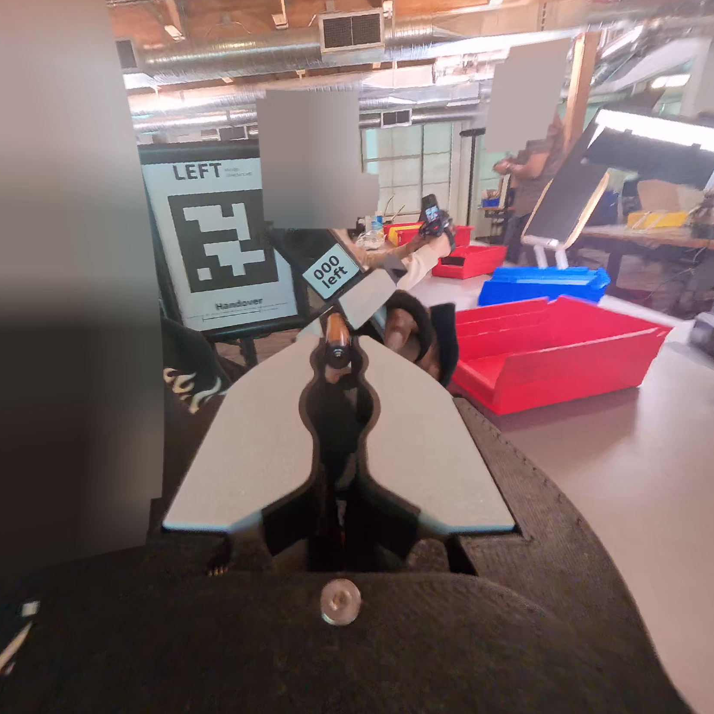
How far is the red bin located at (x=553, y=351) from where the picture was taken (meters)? I'd say 0.485 m.
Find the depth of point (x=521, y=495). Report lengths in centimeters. Maybe 7.1 cm.
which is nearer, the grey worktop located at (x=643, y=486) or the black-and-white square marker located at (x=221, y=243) The grey worktop sits closer.
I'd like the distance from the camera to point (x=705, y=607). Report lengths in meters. Estimated at 0.277 m.
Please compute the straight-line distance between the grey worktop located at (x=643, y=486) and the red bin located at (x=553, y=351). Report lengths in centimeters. The distance is about 18.0 cm.
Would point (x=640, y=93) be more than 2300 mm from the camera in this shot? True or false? true
